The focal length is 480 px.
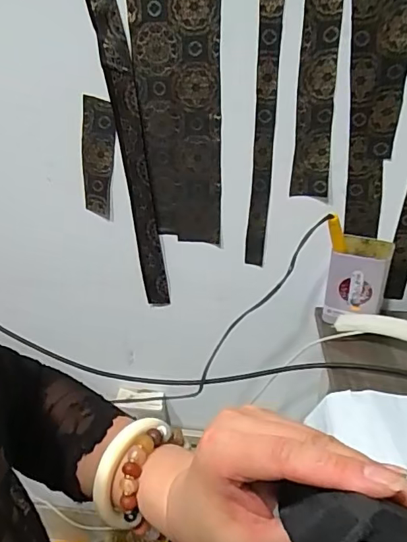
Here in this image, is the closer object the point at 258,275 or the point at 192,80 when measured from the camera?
the point at 192,80

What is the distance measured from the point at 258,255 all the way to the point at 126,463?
45.0 cm

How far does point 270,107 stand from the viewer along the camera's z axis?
0.614 metres

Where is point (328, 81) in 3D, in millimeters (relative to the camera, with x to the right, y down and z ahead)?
(152, -234, 591)

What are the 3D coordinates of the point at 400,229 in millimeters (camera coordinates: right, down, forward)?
(269, -58, 684)

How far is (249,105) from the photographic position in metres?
0.717

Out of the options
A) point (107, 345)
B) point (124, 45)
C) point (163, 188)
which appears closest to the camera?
point (124, 45)

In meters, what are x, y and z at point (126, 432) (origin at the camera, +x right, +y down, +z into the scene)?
(-0.055, 0.115, 0.344)

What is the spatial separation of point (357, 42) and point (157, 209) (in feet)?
1.094

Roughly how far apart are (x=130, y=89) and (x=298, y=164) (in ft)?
0.813

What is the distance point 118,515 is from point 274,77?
508mm

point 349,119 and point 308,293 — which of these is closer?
point 349,119

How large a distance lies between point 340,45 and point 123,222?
37.9cm

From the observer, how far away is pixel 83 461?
0.357 m

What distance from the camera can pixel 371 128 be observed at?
0.618 m

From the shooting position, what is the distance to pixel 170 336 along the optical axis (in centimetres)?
82.4

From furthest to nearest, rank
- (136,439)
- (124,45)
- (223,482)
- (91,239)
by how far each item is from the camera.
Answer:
(91,239)
(124,45)
(136,439)
(223,482)

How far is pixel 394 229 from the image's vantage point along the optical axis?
0.678 metres

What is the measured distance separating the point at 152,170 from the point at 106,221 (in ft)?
0.381

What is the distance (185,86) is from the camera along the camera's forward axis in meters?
0.610

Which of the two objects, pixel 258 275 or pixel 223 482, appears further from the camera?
pixel 258 275

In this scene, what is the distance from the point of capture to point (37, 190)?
72.2 cm

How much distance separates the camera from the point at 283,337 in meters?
0.796
